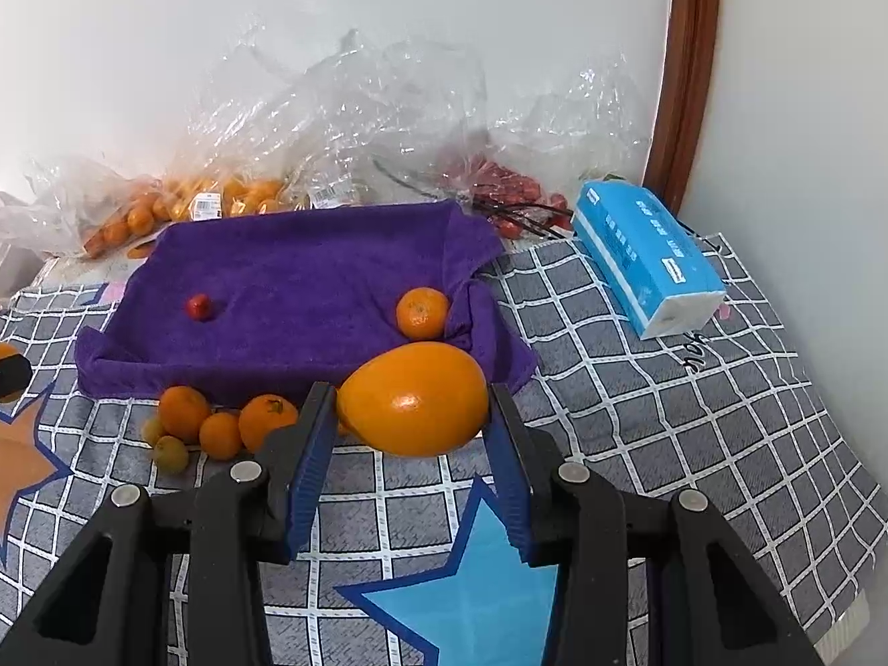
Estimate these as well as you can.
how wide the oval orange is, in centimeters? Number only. 3.9
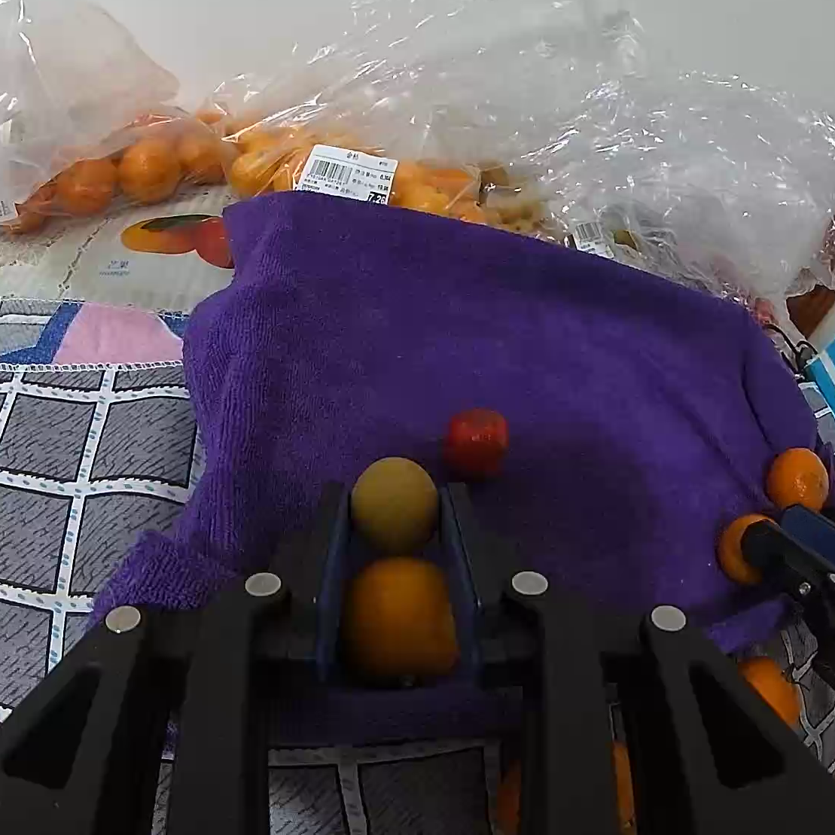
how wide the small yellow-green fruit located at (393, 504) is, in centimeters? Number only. 2.4
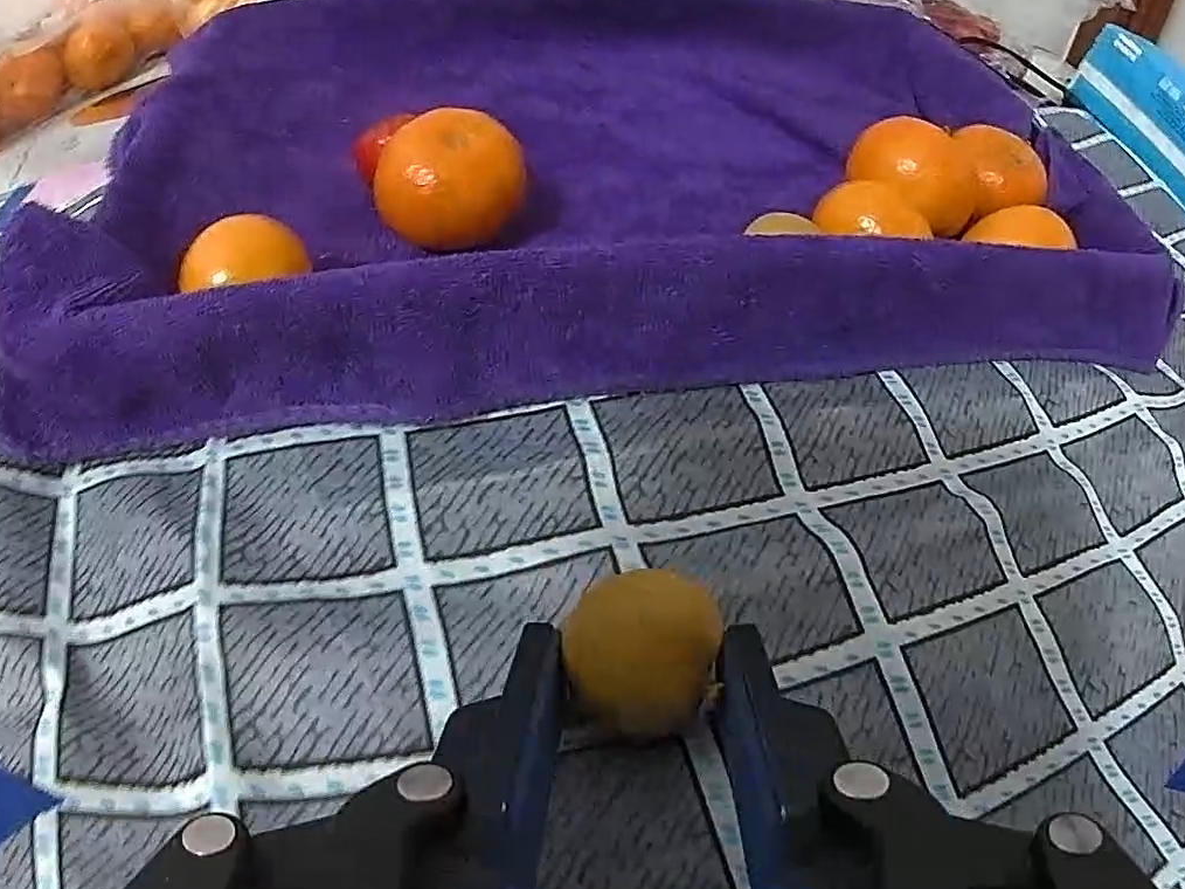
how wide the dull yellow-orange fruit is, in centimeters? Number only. 2.5
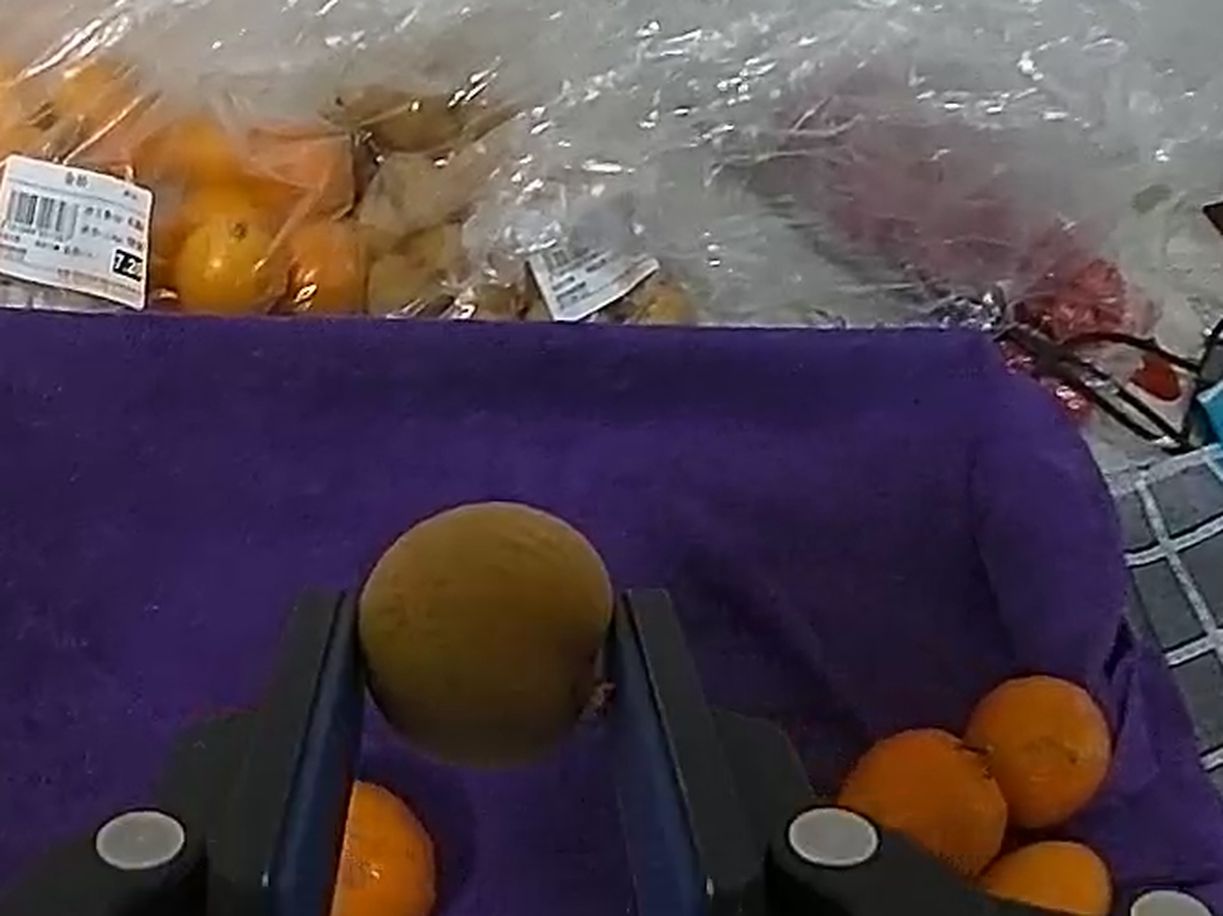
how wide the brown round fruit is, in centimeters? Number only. 2.6
